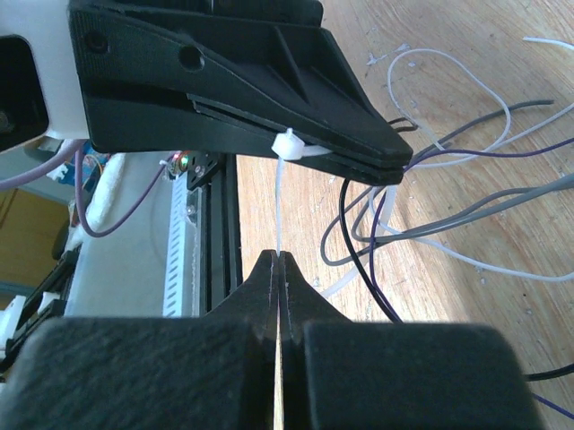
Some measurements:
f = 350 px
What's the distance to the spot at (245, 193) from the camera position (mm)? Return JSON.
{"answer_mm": 376}
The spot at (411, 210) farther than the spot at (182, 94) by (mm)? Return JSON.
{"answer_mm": 91}
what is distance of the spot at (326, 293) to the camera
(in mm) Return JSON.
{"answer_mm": 248}
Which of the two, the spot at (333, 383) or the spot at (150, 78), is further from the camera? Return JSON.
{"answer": "spot at (150, 78)"}
